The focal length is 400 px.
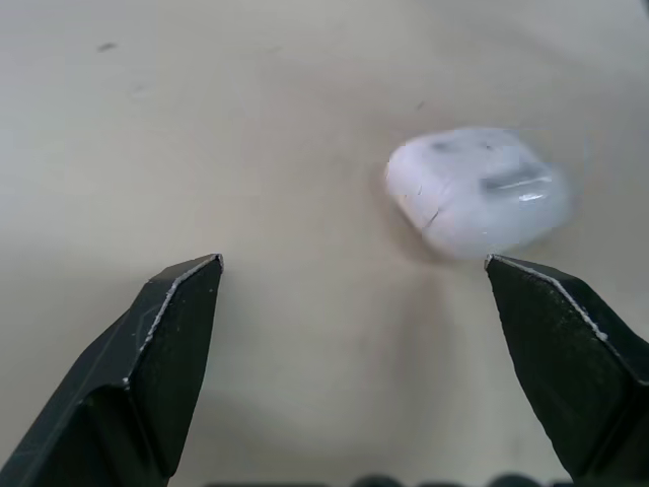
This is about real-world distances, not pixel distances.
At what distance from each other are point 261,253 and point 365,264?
1.12 inches

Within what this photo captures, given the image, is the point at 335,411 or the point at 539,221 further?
the point at 539,221

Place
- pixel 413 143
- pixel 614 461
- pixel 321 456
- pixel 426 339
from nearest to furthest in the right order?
pixel 614 461, pixel 321 456, pixel 426 339, pixel 413 143

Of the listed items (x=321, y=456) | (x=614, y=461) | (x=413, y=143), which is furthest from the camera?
(x=413, y=143)

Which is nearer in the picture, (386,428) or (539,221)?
(386,428)

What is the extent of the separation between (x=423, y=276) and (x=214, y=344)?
0.193 feet

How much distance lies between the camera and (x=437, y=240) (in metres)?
0.12

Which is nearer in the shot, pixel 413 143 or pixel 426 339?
pixel 426 339

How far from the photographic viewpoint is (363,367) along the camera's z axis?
0.317 ft

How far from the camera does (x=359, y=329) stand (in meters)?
0.10

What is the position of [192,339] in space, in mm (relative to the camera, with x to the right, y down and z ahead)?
(-26, 19, 77)

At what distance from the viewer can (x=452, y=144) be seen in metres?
0.12

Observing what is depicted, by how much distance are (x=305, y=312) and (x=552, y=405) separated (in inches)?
2.17

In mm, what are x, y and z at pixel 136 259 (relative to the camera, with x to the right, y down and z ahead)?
(-44, 4, 92)

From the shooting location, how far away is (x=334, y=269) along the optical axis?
107 mm

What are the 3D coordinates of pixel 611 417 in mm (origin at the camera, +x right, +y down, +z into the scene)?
(44, 26, 60)

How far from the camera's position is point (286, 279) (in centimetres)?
10.2

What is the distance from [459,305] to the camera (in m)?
0.11

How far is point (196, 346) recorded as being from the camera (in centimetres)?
7.9

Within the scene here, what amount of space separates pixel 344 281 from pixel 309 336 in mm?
18

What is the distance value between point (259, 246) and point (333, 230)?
0.071ft

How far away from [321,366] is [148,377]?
4.3 cm

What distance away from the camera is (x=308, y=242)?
0.11 metres
